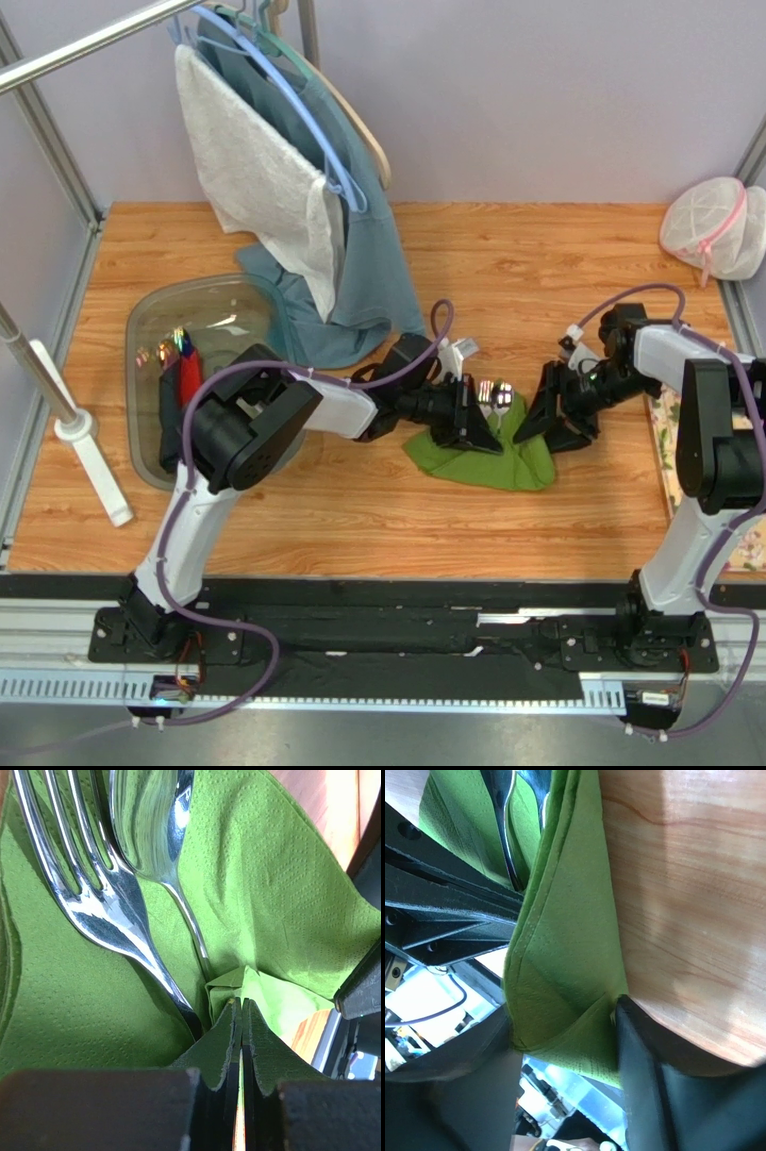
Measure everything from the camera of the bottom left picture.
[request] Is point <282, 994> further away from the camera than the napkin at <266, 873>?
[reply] yep
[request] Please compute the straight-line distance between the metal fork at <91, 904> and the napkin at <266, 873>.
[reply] Close to 67 millimetres.
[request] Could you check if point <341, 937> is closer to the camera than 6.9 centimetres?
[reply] nope
